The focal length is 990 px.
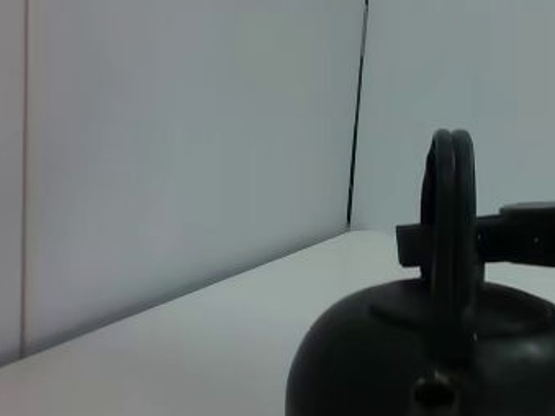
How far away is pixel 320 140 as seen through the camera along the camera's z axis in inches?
34.06

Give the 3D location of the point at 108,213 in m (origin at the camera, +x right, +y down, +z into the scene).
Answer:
(-0.107, 0.004, 0.637)

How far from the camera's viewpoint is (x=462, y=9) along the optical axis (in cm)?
85.3

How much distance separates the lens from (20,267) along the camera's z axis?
57.9 cm

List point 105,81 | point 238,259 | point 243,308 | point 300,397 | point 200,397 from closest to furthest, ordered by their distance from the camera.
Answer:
point 300,397
point 200,397
point 105,81
point 243,308
point 238,259

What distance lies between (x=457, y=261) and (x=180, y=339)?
0.293 meters

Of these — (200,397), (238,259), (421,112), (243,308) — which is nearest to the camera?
(200,397)

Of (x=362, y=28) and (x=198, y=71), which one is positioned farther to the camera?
(x=362, y=28)

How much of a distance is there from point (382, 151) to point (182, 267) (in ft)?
0.900

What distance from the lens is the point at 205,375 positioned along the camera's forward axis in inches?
22.31

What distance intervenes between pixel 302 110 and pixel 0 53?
0.336 meters

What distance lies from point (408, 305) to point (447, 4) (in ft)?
1.714

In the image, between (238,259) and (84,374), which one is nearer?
(84,374)

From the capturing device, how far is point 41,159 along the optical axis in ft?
1.892

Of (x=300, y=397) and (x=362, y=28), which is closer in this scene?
(x=300, y=397)

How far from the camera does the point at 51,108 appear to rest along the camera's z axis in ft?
1.888

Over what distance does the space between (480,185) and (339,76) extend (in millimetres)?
157

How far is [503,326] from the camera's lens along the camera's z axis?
374mm

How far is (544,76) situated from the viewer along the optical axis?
827mm

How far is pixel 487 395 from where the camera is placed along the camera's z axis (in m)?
0.357

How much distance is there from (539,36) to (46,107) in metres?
0.438

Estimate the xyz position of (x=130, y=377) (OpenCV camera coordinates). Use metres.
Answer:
(-0.082, 0.095, 0.561)

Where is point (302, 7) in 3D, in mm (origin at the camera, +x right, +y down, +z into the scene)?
(20, -161, 796)
